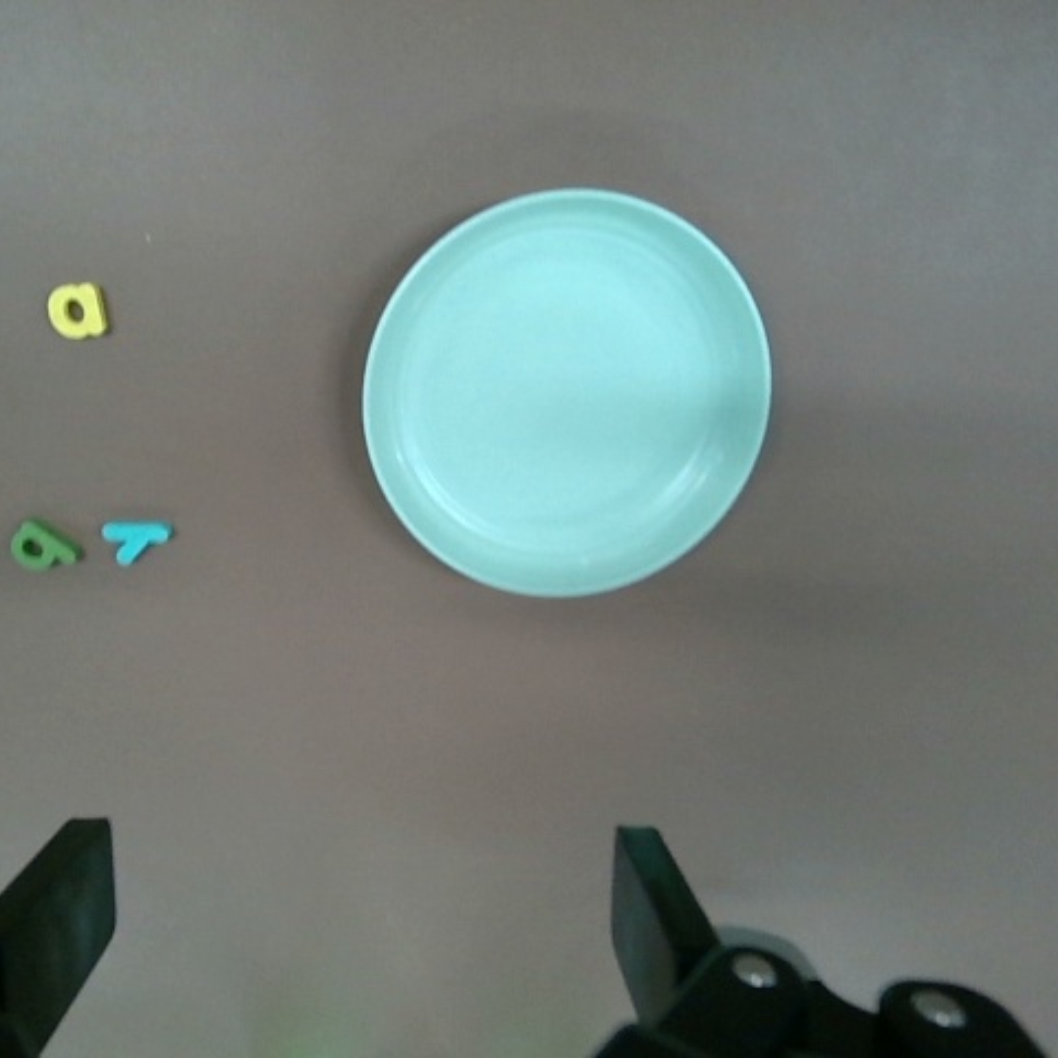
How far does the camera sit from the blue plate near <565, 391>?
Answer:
Maybe 0.433 metres.
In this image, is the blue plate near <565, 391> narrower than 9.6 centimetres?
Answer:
No
